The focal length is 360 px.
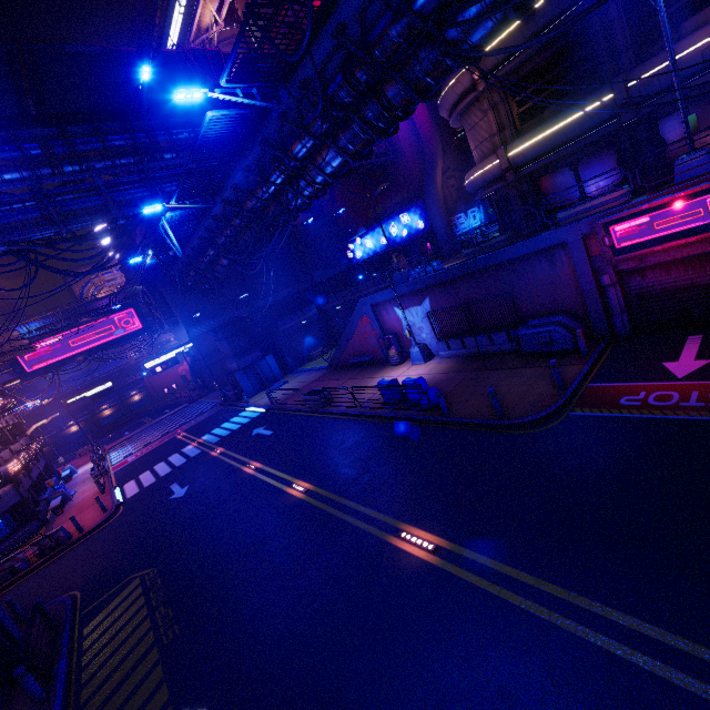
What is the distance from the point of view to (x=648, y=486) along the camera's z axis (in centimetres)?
746

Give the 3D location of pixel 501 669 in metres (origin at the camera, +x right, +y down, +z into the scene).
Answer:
(2.32, 4.96, 5.60)

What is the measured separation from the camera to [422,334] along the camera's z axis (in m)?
21.4

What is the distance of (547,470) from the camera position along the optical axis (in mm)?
9086

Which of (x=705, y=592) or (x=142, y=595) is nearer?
(x=705, y=592)

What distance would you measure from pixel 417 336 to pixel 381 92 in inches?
517

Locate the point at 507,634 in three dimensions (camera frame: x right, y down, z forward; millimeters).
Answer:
(2592, 4740, 6031)

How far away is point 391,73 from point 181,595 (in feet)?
54.7

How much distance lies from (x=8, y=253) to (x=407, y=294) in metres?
19.8

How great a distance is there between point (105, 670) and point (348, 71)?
696 inches

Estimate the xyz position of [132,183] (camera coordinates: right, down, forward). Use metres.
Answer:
(-12.42, -9.57, 19.83)

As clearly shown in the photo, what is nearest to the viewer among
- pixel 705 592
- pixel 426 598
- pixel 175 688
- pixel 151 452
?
pixel 705 592

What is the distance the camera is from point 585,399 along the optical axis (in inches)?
441

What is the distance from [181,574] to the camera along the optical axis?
38.7 ft

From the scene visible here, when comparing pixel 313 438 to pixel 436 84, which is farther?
pixel 313 438

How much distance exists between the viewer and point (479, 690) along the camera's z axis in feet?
18.0

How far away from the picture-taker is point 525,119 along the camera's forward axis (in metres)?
18.1

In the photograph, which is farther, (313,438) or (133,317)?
(133,317)

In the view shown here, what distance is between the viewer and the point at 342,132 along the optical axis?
12852mm

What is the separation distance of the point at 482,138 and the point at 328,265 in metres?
22.4

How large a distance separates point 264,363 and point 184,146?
62.2ft

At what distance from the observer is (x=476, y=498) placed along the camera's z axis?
9.25 m

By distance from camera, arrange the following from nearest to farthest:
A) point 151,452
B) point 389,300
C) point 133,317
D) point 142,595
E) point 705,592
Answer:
point 705,592
point 142,595
point 389,300
point 151,452
point 133,317
